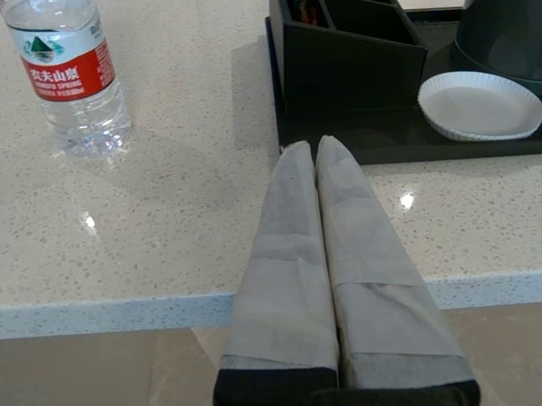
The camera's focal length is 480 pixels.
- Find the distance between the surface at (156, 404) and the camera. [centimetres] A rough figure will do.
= 117
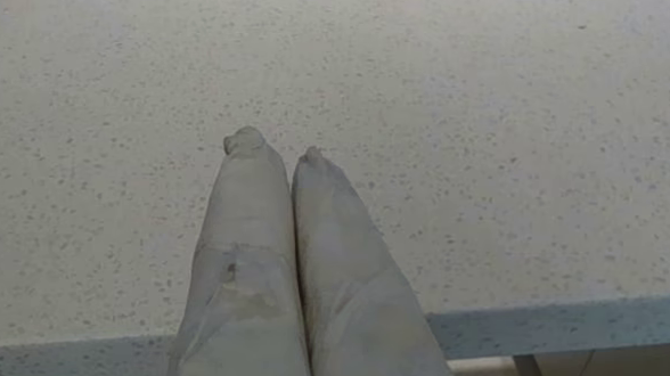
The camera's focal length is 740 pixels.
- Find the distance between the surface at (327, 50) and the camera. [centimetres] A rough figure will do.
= 48
